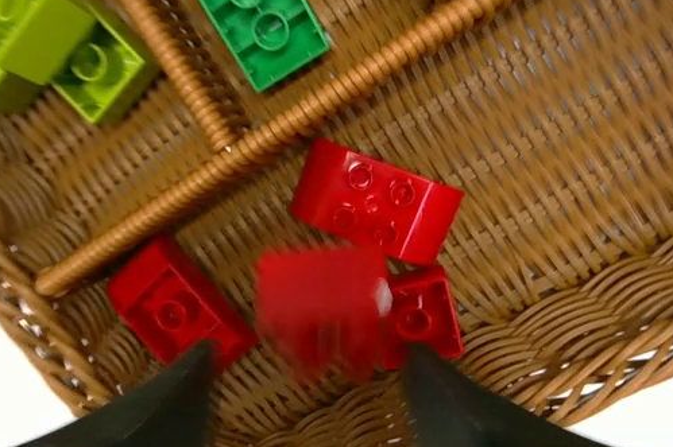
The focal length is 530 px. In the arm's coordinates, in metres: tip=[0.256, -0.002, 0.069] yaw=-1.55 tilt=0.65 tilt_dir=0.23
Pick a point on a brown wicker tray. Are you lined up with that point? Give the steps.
Brown wicker tray: at (559, 78)
Spot straight below the gripper: (328, 309)
Offset right in the picture ≈ 0.083 m
Offset up in the picture ≈ 0.080 m
Picture right, in the arm's axes = (cos(yaw), sin(yaw)) = (cos(-1.55), sin(-1.55)) = (0.021, -1.000)
Picture up, in the arm's axes = (-sin(yaw), cos(yaw)) = (1.000, 0.021)
Move = offset right × picture right + offset up × picture up = 0.083 × (0.021, -1.000) + 0.080 × (1.000, 0.021) = (0.082, -0.081) m
Goal = tip + move = (0.256, -0.002) + (0.082, -0.081) = (0.338, -0.083) m
Distance to move = √(0.082² + (-0.081)²) = 0.115 m
Lined up (within 0.02 m)? 0.115 ≥ 0.02, so no
